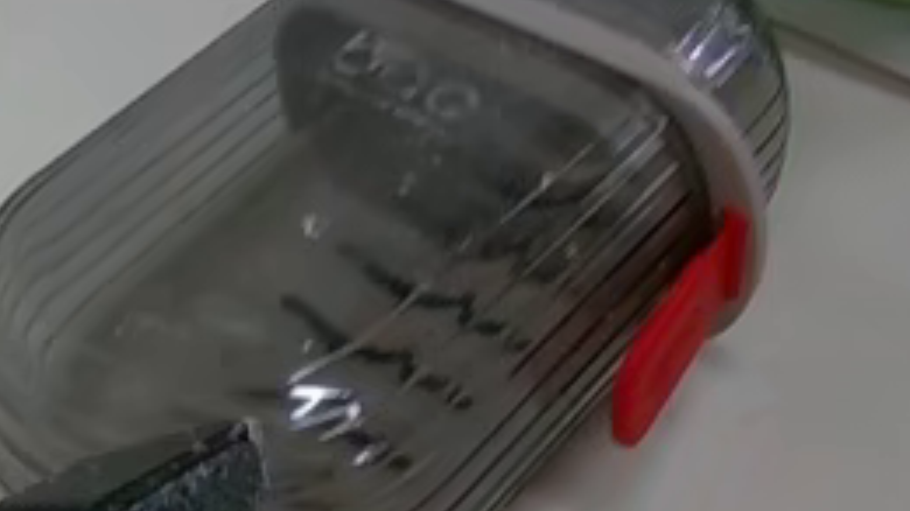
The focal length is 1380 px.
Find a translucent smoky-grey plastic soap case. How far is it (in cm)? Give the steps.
Position in the image: (586, 106)
Opposite edges: (186, 64), (577, 424)
Size in pixels = √((577 − 186)² + (424 − 64)²) = 531 px
Physical size ≈ 6.8 cm
Distance from the camera = focal length × physical size ÷ size in pixels = 1380 × 6.8 ÷ 531 = 17.7 cm
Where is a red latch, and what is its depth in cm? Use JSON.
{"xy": [677, 327], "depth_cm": 16.1}
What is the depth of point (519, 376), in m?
0.153
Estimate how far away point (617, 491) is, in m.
0.179
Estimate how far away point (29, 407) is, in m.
0.143
